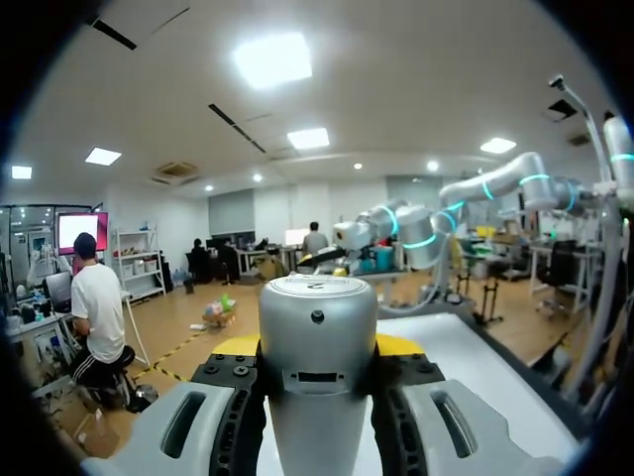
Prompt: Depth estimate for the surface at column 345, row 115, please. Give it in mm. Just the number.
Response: 2419

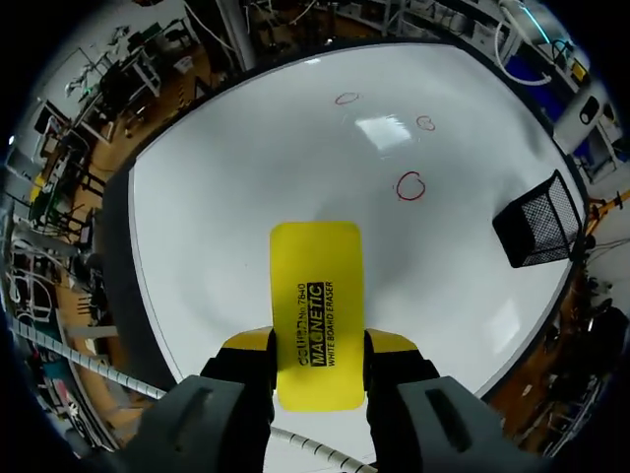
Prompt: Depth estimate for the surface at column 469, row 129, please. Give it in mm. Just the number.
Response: 220

